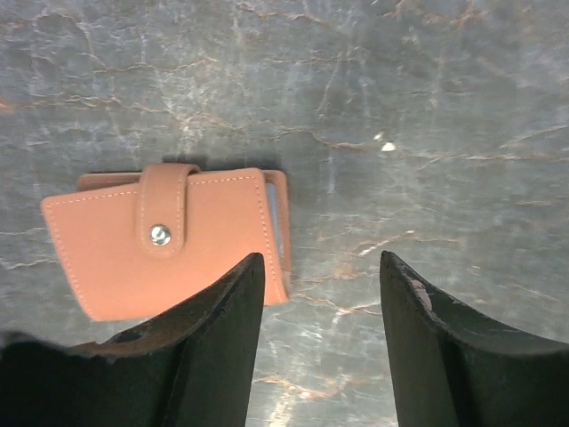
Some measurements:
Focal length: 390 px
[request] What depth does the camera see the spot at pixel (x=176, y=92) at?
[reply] 19.1cm
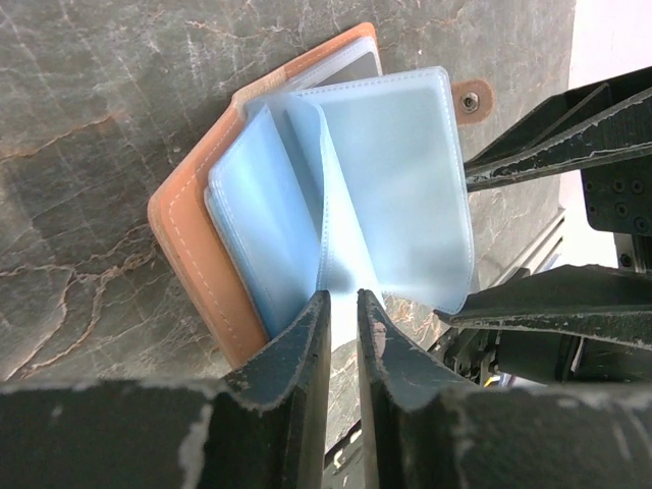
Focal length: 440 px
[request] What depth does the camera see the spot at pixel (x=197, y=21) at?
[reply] 13.6cm
